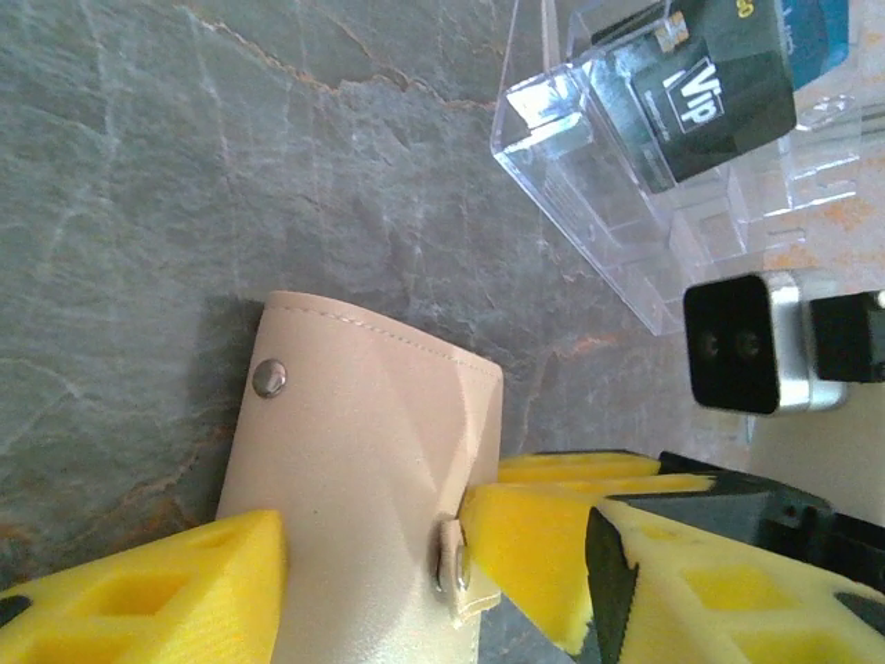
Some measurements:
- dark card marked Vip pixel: 714,97
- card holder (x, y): 360,455
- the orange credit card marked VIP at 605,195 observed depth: Not found.
